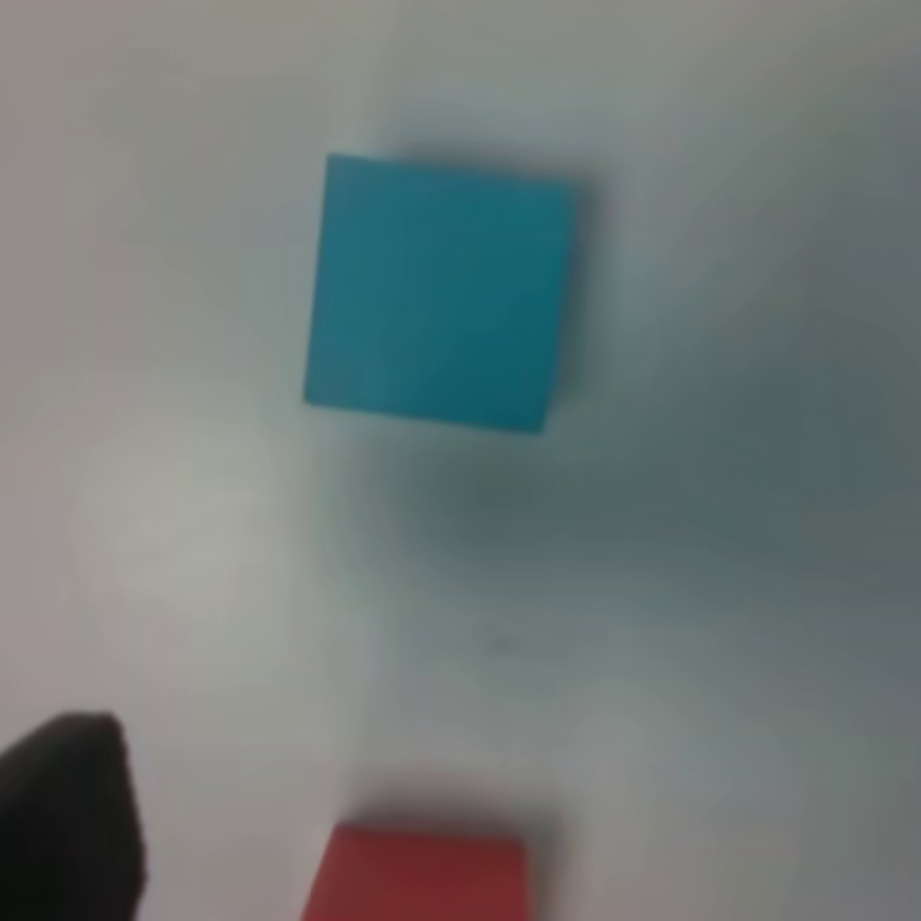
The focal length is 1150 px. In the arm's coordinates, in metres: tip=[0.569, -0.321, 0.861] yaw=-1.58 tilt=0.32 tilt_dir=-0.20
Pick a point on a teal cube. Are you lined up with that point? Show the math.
Teal cube: at (444, 290)
Spot straight below the gripper: (539, 582)
Gap right in the image ≈ -0.017 m
Gap up in the image ≈ 0.054 m
Image right, in the arm's axes = (cos(yaw), sin(yaw)) = (cos(-1.58), sin(-1.58)) = (-0.009, -1.000)
Image up, in the arm's axes = (-sin(yaw), cos(yaw)) = (1.000, -0.009)
Move = gap right * image right + gap up * image up = -0.017 * (-0.009, -1.000) + 0.054 * (1.000, -0.009) = (0.054, 0.017) m
Goal = tip + move = (0.569, -0.321) + (0.054, 0.017) = (0.623, -0.304) m
Length of the move = sqrt(0.054^2 + 0.017^2) = 0.057 m
Lined up (within 0.02 m)? 0.057 >= 0.02, so no
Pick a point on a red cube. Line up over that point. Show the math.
Red cube: at (415, 872)
Spot straight below the gripper: (539, 582)
Gap right in the image ≈ -0.025 m
Gap up in the image ≈ -0.051 m
Image right, in the arm's axes = (cos(yaw), sin(yaw)) = (cos(-1.58), sin(-1.58)) = (-0.009, -1.000)
Image up, in the arm's axes = (-sin(yaw), cos(yaw)) = (1.000, -0.009)
Move = gap right * image right + gap up * image up = -0.025 * (-0.009, -1.000) + (-0.051) * (1.000, -0.009) = (-0.051, 0.025) m
Goal = tip + move = (0.569, -0.321) + (-0.051, 0.025) = (0.518, -0.296) m
Length of the move = sqrt((-0.051)^2 + 0.025^2) = 0.057 m
Lined up already (within 0.02 m)? 0.057 >= 0.02, so no
